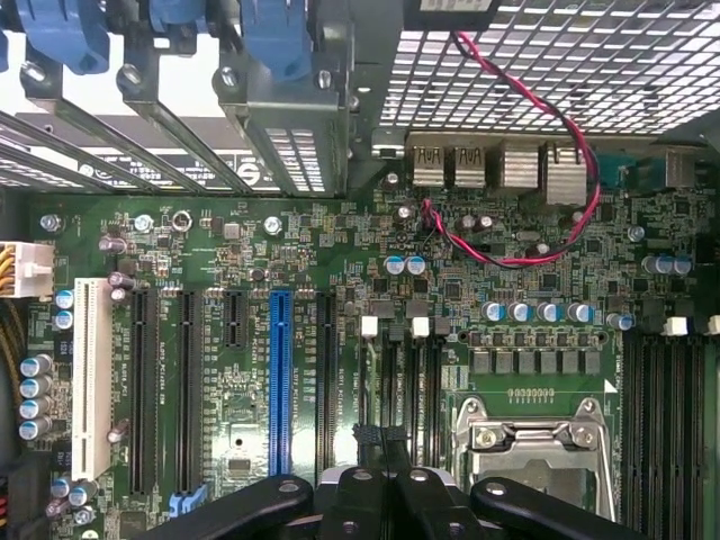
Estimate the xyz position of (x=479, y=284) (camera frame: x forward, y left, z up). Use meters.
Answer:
(0.208, -0.057, -0.004)

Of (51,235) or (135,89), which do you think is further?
(51,235)

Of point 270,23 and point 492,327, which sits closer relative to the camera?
point 270,23

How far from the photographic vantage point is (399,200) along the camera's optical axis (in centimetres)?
20.6

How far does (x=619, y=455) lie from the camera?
209 mm

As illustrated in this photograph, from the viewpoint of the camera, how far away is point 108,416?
0.197m

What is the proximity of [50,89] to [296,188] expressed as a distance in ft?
0.331

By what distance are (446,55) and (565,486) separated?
196 millimetres

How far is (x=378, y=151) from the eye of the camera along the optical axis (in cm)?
18.0

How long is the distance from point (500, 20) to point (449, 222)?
0.114 meters

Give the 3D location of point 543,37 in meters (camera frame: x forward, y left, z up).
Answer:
(0.103, -0.044, 0.056)

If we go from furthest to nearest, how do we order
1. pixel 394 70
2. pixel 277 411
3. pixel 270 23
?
1. pixel 277 411
2. pixel 394 70
3. pixel 270 23

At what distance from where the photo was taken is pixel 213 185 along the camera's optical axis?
0.187 meters

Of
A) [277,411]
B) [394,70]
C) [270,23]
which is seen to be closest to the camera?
[270,23]

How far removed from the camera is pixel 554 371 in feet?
0.664

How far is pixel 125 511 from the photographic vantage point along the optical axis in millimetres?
201

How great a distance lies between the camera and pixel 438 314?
0.206 meters

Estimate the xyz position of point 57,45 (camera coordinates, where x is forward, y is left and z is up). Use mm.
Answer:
(84, 58, 44)

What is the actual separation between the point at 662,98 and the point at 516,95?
4.6cm

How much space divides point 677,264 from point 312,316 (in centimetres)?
17.0

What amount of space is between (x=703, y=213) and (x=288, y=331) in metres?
0.207

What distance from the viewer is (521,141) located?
17.8 centimetres

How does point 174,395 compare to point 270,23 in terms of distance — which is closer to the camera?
point 270,23
